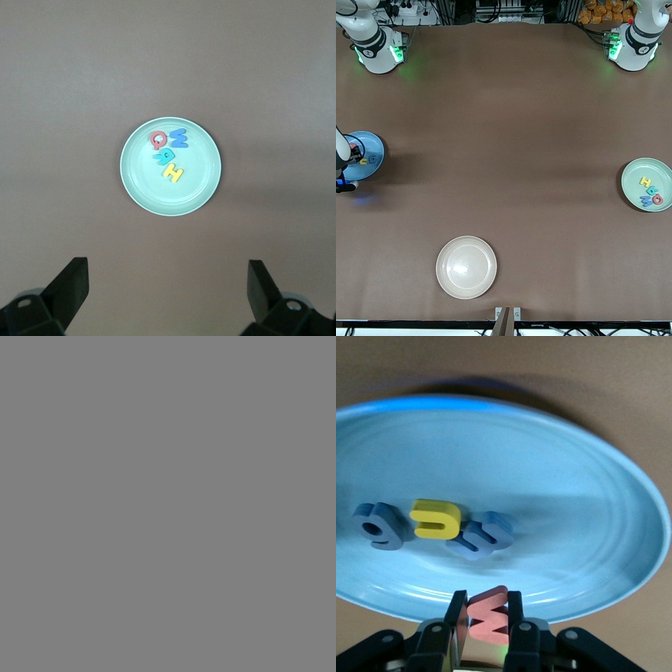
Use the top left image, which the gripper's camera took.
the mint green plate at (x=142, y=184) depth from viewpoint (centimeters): 56.9
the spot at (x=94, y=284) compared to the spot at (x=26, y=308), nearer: spot at (x=26, y=308)
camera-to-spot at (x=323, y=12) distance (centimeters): 49.2
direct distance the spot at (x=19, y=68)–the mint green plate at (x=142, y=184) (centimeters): 33.3
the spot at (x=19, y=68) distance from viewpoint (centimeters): 55.3
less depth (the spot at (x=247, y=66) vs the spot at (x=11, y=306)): spot at (x=11, y=306)
